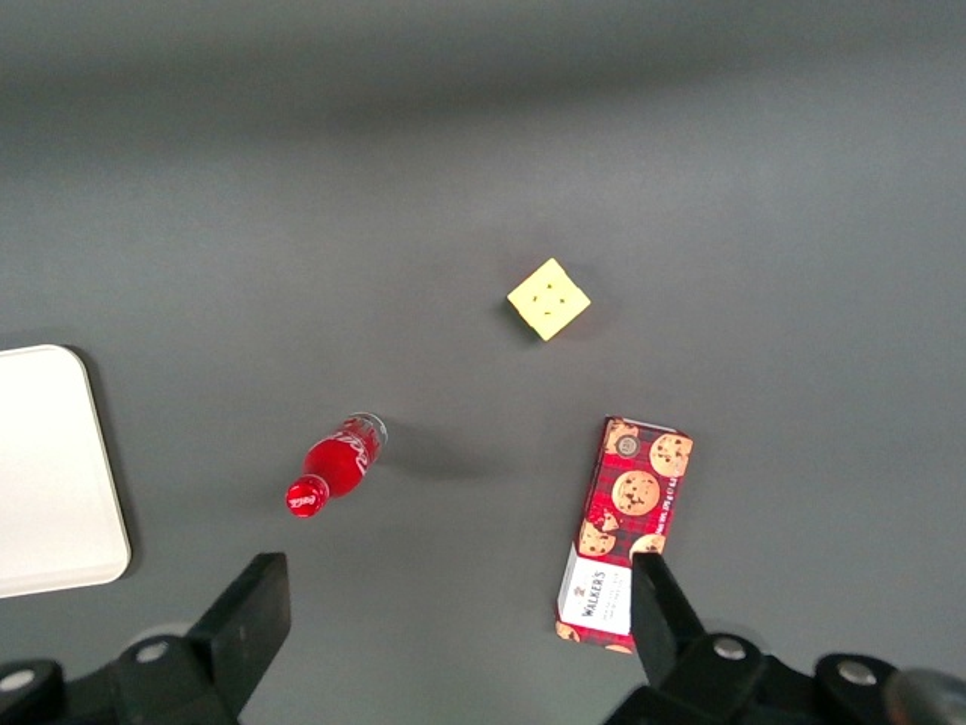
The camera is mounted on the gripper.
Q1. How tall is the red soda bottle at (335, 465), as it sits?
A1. It stands 18.3 cm high.

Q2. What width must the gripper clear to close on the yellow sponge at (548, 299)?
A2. Just about 5.5 cm.

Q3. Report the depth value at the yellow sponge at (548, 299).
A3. 54.7 cm, roughly.

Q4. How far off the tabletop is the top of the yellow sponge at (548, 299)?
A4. It reaches 5.6 cm.

